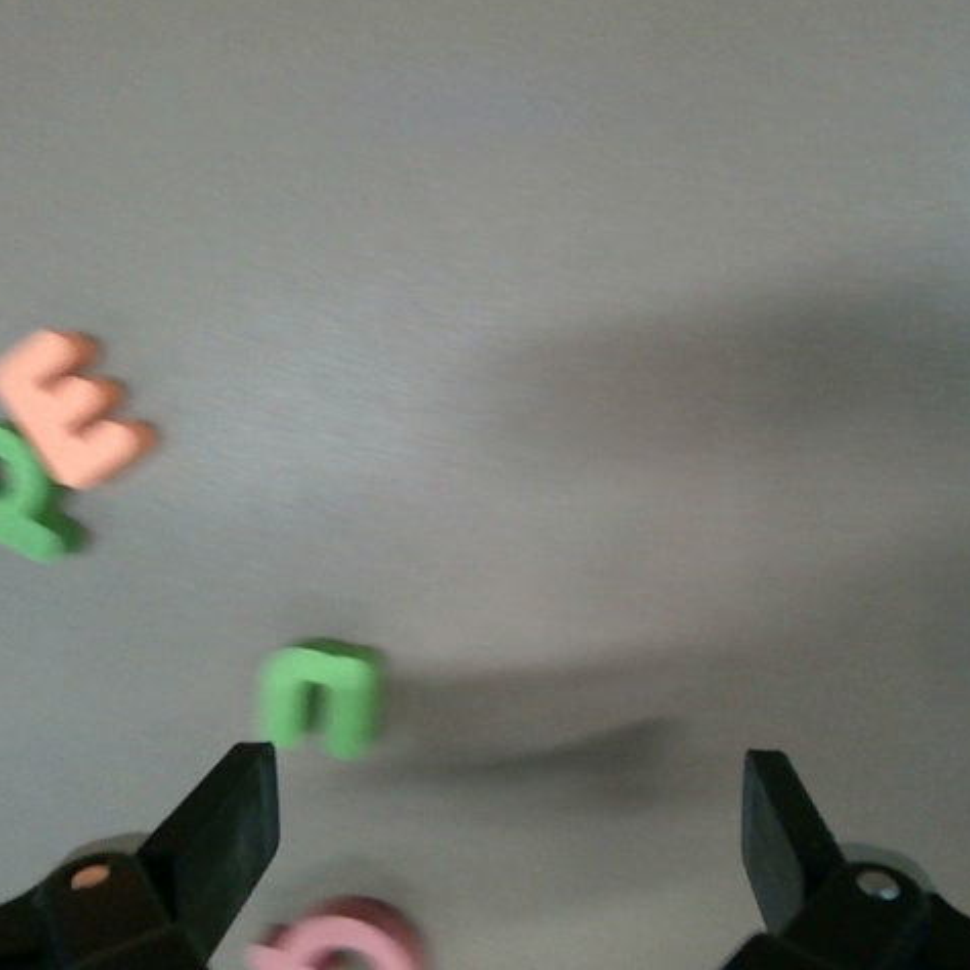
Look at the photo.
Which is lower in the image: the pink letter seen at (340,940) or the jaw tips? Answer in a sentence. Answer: The pink letter seen at (340,940) is lower in the image.
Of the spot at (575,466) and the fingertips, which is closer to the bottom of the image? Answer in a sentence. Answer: The fingertips are nearer the bottom of the image than the spot at (575,466).
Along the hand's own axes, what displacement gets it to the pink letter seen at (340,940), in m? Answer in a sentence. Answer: Shift 0.040 meters to the left, 0.043 meters down and 0.013 meters forward.
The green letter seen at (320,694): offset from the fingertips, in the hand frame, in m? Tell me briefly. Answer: 0.045 meters to the left, 0.013 meters up and 0.018 meters forward.
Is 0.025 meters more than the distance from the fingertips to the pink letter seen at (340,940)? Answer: nope
